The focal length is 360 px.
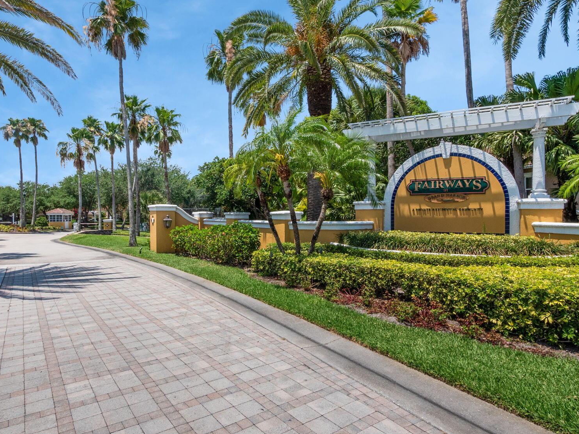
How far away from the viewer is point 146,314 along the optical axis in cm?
684

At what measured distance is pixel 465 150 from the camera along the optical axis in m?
14.2

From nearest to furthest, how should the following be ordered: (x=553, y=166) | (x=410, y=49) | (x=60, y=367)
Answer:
(x=60, y=367) → (x=553, y=166) → (x=410, y=49)

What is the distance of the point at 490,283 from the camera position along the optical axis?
585 cm

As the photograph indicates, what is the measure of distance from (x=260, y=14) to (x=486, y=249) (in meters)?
11.0

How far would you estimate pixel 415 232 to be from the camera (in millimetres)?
13762

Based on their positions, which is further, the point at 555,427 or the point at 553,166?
the point at 553,166

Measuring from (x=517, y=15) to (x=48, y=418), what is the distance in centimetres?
1679

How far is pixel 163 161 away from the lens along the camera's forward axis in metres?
29.8

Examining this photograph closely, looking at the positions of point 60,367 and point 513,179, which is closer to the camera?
point 60,367

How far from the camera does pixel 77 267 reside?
1231 cm

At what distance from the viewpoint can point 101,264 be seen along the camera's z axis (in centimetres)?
1300

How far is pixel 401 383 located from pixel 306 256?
507 cm

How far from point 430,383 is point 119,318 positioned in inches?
207

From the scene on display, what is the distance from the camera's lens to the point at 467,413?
3787mm

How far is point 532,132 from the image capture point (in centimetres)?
1396

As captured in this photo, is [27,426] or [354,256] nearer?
[27,426]

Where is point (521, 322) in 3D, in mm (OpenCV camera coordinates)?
(3300, 1513, 5558)

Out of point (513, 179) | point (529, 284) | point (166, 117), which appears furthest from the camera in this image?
point (166, 117)

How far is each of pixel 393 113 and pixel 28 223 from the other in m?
56.5

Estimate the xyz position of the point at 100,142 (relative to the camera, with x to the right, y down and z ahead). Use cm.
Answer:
(-2056, -818, 3771)

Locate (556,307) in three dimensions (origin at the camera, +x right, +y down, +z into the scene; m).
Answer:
(3.60, 1.22, 5.29)

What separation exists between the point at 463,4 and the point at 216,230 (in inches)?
750
